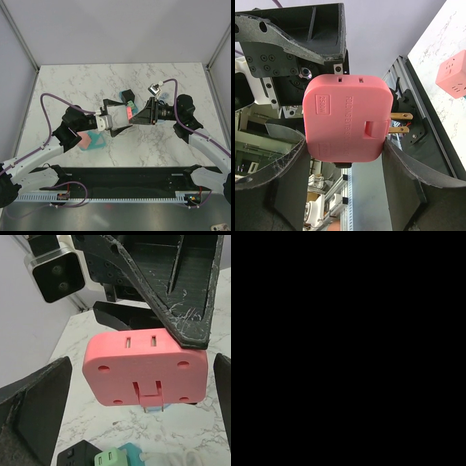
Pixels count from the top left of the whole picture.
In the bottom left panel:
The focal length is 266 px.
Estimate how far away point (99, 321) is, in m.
0.24
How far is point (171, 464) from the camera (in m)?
0.42
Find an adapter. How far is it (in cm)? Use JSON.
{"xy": [144, 373], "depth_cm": 13.5}
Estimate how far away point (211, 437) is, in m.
0.42
